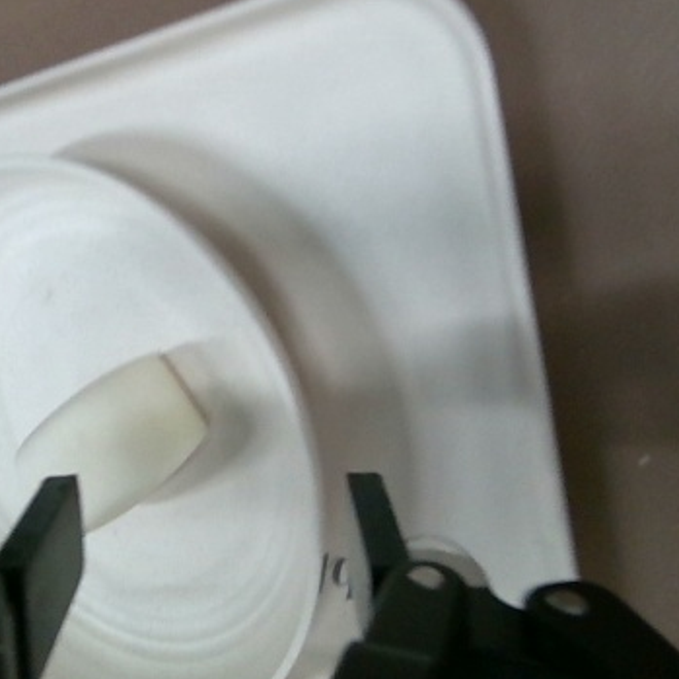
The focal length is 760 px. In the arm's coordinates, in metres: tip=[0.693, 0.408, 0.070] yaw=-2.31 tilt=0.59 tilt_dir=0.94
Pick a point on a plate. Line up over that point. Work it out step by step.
Plate: at (43, 275)
Going straight down, the gripper lands at: (351, 403)
Error right in the picture ~ -0.126 m
Error up in the picture ~ 0.024 m
Picture right, in the arm's axes = (cos(yaw), sin(yaw)) = (cos(-2.31), sin(-2.31)) = (-0.674, -0.739)
Picture up, in the arm's axes = (-sin(yaw), cos(yaw)) = (0.739, -0.674)
Move = error right * picture right + error up * picture up = -0.126 * (-0.674, -0.739) + 0.024 * (0.739, -0.674) = (0.103, 0.077) m
New position = tip + move = (0.693, 0.408) + (0.103, 0.077) = (0.796, 0.485) m
Distance to move = sqrt(0.103**2 + 0.077**2) = 0.129 m
Lined up to begin with (within 0.02 m)? 0.129 >= 0.02, so no
